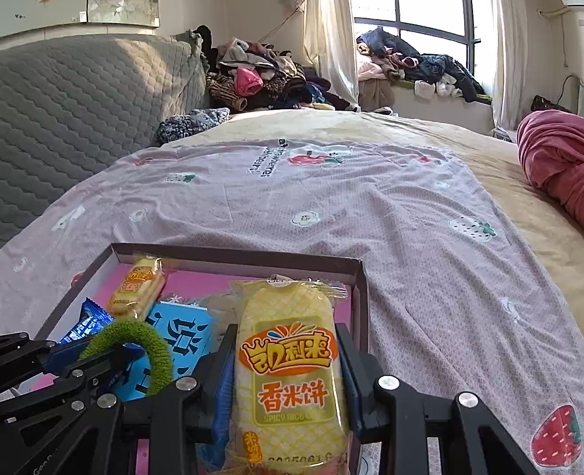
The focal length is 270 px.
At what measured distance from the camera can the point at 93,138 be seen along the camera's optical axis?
69.4 centimetres

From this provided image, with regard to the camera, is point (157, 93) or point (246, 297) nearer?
point (246, 297)

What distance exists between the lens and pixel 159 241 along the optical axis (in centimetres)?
33.4

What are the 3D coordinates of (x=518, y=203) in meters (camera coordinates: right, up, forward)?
(0.463, 0.082, 0.415)

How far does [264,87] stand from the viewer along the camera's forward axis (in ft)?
4.819

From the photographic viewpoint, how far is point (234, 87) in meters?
1.414

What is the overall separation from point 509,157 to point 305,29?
6.411 feet

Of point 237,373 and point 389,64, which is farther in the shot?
point 389,64

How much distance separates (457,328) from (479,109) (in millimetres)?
2755

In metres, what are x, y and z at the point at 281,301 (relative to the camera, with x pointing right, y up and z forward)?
(-0.004, -0.025, 0.105)

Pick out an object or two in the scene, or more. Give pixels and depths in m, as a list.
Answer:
- yellow rice cracker packet [289, 377]: 0.083 m

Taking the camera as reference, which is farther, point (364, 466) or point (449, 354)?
point (449, 354)

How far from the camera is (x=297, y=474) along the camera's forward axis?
6.1cm

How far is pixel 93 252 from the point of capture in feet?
1.076

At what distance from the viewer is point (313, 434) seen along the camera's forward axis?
6.8 cm

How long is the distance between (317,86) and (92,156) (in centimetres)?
154.4

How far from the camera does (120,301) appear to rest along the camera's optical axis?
21.5 centimetres

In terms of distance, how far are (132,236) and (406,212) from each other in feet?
1.287
